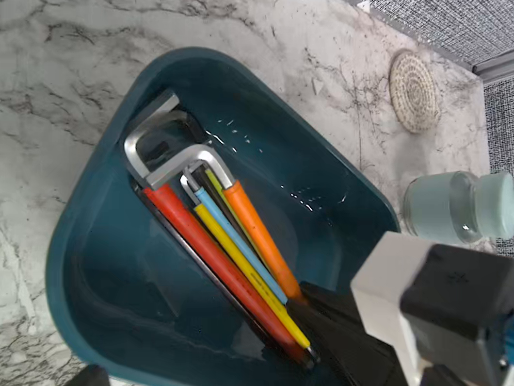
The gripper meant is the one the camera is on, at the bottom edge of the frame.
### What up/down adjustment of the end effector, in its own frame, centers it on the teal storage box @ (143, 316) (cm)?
Down: 6.9 centimetres

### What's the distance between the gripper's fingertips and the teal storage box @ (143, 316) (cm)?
Approx. 13.4 centimetres

